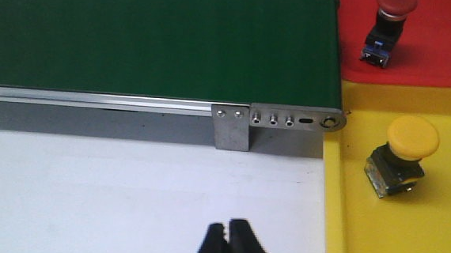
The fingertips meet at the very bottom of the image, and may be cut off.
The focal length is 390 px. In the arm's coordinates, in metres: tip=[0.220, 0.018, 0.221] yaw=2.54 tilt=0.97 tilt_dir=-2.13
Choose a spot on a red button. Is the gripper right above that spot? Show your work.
Red button: pixel (390, 10)
Going straight down, the gripper lands: below the image
Error right in the image ≈ 0.148 m
Error up in the image ≈ 0.284 m
Image right, in the arm's axes = (cos(yaw), sin(yaw)) = (cos(2.54), sin(2.54)) = (-0.824, 0.566)
Image up, in the arm's axes = (-sin(yaw), cos(yaw)) = (-0.566, -0.824)
Move = error right · image right + error up · image up = 0.148 · (-0.824, 0.566) + 0.284 · (-0.566, -0.824) = (-0.283, -0.150) m
Goal = tip + move = (0.220, 0.018) + (-0.283, -0.150) = (-0.063, -0.132) m
Length of the move = √((-0.283)² + (-0.150)²) = 0.320 m
Lined up (within 0.02 m)? 0.320 ≥ 0.02, so no
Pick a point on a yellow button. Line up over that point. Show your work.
Yellow button: pixel (408, 151)
Going straight down, the gripper lands: below the image
Error right in the image ≈ 0.124 m
Error up in the image ≈ 0.124 m
Image right, in the arm's axes = (cos(yaw), sin(yaw)) = (cos(2.54), sin(2.54)) = (-0.824, 0.566)
Image up, in the arm's axes = (-sin(yaw), cos(yaw)) = (-0.566, -0.824)
Move = error right · image right + error up · image up = 0.124 · (-0.824, 0.566) + 0.124 · (-0.566, -0.824) = (-0.172, -0.032) m
Goal = tip + move = (0.220, 0.018) + (-0.172, -0.032) = (0.048, -0.014) m
Length of the move = √((-0.172)² + (-0.032)²) = 0.175 m
Lined up before moving (within 0.02 m)? 0.175 ≥ 0.02, so no
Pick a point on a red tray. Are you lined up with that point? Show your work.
Red tray: pixel (449, 44)
Going straight down, the gripper lands: below the image
Error right in the image ≈ 0.241 m
Error up in the image ≈ 0.315 m
Image right, in the arm's axes = (cos(yaw), sin(yaw)) = (cos(2.54), sin(2.54)) = (-0.824, 0.566)
Image up, in the arm's axes = (-sin(yaw), cos(yaw)) = (-0.566, -0.824)
Move = error right · image right + error up · image up = 0.241 · (-0.824, 0.566) + 0.315 · (-0.566, -0.824) = (-0.377, -0.123) m
Goal = tip + move = (0.220, 0.018) + (-0.377, -0.123) = (-0.157, -0.105) m
Length of the move = √((-0.377)² + (-0.123)²) = 0.397 m
Lined up (within 0.02 m)? 0.397 ≥ 0.02, so no
